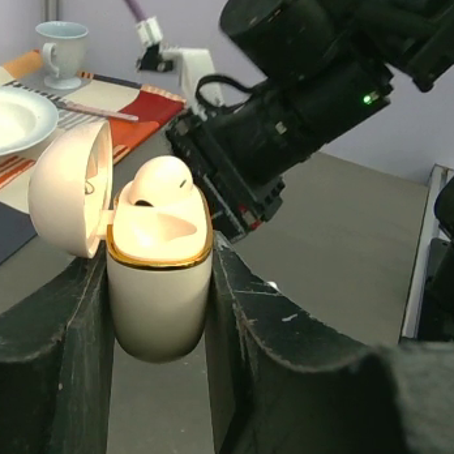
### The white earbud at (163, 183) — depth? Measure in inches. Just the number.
4.5

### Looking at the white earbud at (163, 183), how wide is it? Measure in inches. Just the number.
0.5

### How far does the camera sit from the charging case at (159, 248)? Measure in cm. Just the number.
10.1

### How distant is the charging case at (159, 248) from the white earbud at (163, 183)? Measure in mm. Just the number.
19

